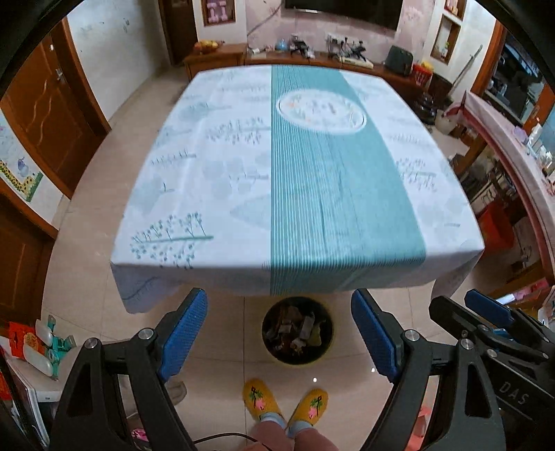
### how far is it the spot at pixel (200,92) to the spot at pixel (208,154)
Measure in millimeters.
around 282 mm

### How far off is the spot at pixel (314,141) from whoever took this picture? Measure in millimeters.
around 348 mm

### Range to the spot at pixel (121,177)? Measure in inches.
around 46.1 in

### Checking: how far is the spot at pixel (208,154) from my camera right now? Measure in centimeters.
around 33.1 cm

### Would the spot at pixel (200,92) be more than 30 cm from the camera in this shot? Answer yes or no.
yes

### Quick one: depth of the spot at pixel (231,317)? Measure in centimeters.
around 81.7 cm

